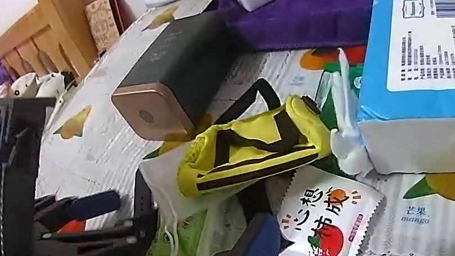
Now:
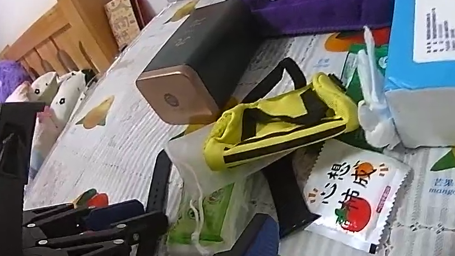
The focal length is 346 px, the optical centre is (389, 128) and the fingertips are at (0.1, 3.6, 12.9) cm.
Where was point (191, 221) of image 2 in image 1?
[167, 245]
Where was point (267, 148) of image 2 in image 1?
[239, 176]
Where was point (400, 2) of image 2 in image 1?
[376, 23]
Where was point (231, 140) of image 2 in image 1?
[204, 166]
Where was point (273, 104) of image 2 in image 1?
[247, 125]
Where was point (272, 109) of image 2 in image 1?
[245, 131]
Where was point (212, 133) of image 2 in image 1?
[185, 157]
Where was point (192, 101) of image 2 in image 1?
[167, 119]
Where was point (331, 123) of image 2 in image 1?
[303, 151]
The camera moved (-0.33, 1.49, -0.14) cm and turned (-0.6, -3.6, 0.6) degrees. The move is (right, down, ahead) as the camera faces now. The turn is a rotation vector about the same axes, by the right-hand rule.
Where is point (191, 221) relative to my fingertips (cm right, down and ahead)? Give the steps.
Match in image 1: (167, 245)
Lens distortion: too large to triangulate
Depth by eye ≈ 18.8 cm
Right of the camera ≈ -12.6 cm
Down from the camera ≈ 5.9 cm
From the fingertips = (right, down, depth) − fingertips = (-12.6, 5.9, 18.8) − (0.1, 3.6, 12.9) = (-12.7, 2.3, 5.9) cm
Between the fingers? no
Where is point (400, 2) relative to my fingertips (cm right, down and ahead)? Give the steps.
Match in image 1: (376, 23)
Lens distortion: too large to triangulate
Depth by eye ≈ 25.0 cm
Right of the camera ≈ 0.8 cm
Down from the camera ≈ -9.5 cm
From the fingertips = (right, down, depth) − fingertips = (0.8, -9.5, 25.0) − (0.1, 3.6, 12.9) = (0.7, -13.1, 12.1) cm
Between the fingers? no
